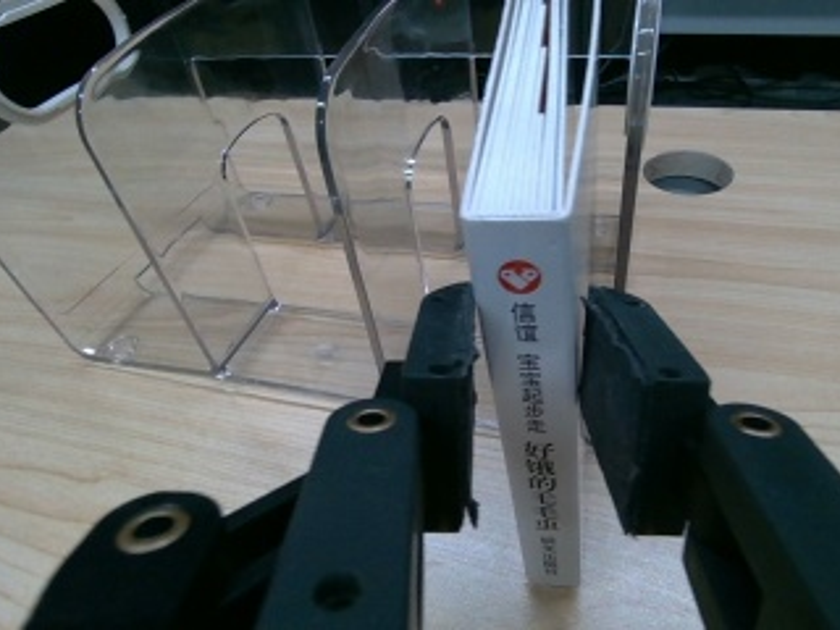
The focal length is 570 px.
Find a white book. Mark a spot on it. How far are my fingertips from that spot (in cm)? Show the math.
Where the fingertips would meet: at (527, 348), depth ≈ 11.2 cm
White book: at (536, 395), depth ≈ 9.8 cm
Forward = object depth - fingertip depth = 9.8 - 11.2 = -1.4 cm
Right of the fingertips ≈ 0.1 cm
Down from the fingertips ≈ 0.7 cm
Distance = √(forward² + right² + down²) = √((-1.4)² + 0.1² + 0.7²) = 1.6 cm
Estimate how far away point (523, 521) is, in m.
0.138
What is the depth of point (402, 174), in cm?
20.0
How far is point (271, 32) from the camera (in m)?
0.248
